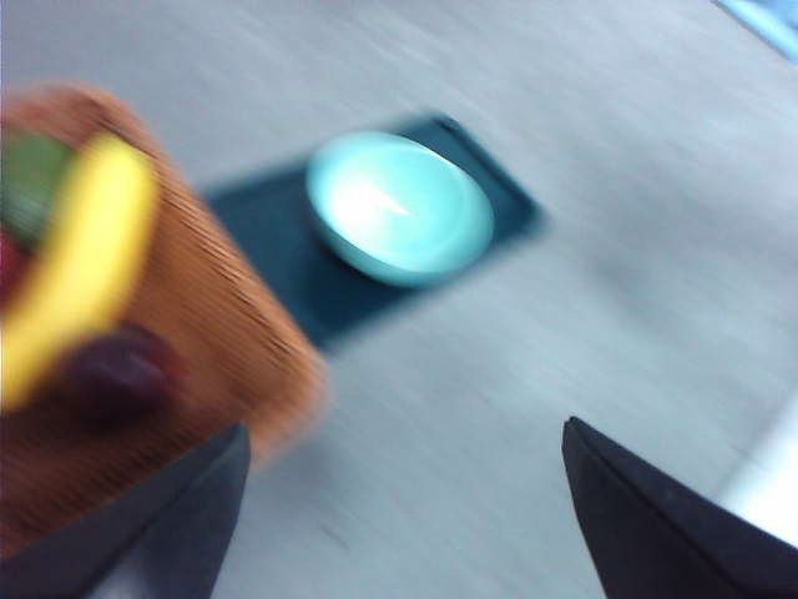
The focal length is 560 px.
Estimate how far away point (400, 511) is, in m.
0.347
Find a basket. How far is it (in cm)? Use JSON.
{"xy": [256, 373], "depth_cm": 33.9}
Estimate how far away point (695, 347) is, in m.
0.481
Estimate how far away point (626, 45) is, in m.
0.728
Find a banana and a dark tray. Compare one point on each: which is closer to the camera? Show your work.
Banana: pixel (70, 298), depth ~ 31.2 cm
Dark tray: pixel (264, 211), depth ~ 44.1 cm
Comparison: 31.2 < 44.1
Closer: banana
